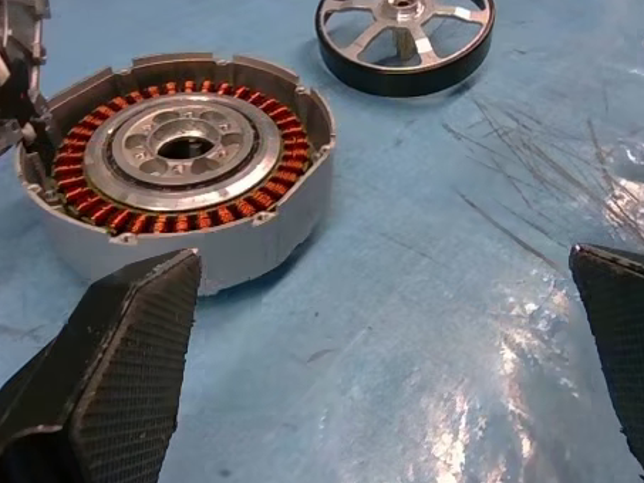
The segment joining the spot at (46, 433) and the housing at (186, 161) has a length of 123 millimeters.
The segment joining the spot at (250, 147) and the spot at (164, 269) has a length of 95 millimeters.
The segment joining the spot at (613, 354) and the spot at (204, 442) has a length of 96 millimeters.
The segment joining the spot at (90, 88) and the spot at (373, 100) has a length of 119 millimeters.
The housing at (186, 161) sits 174 millimeters from the camera.
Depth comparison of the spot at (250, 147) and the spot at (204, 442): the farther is the spot at (250, 147).
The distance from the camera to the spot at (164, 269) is 91 millimeters.
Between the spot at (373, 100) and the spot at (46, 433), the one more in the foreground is the spot at (46, 433).
